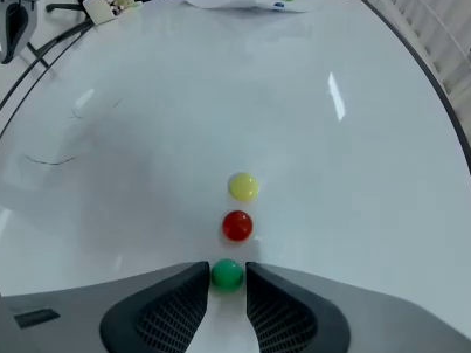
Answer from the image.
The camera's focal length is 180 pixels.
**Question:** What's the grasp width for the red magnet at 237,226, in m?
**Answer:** 0.022 metres

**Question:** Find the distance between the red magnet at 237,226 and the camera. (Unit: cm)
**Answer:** 12.1 centimetres

